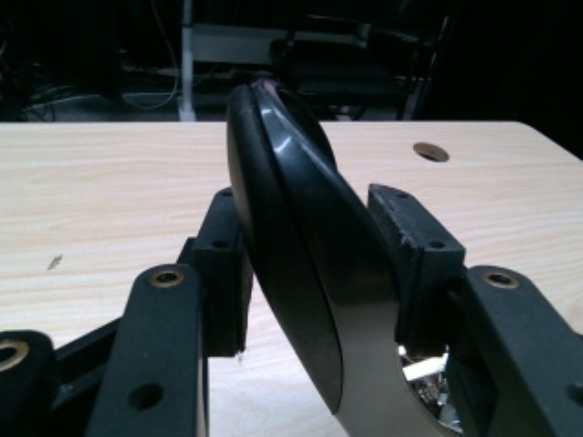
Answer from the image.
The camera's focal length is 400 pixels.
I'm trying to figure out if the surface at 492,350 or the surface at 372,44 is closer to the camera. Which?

The surface at 492,350 sits closer.

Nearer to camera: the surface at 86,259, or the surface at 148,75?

The surface at 86,259, I think.

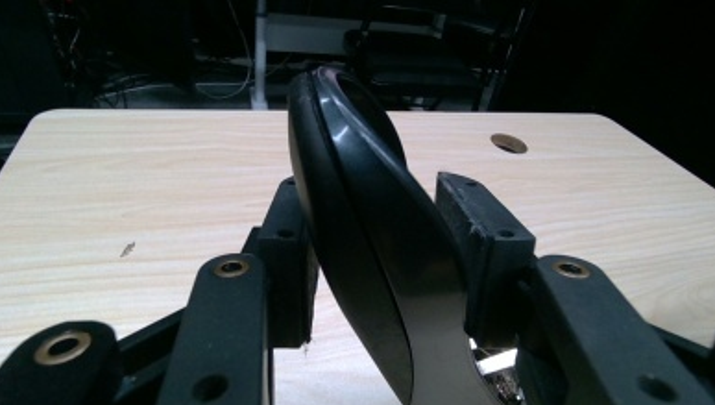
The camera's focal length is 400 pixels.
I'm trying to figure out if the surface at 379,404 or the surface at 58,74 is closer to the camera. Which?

The surface at 379,404 sits closer.

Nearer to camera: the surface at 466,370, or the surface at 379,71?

The surface at 466,370, I think.

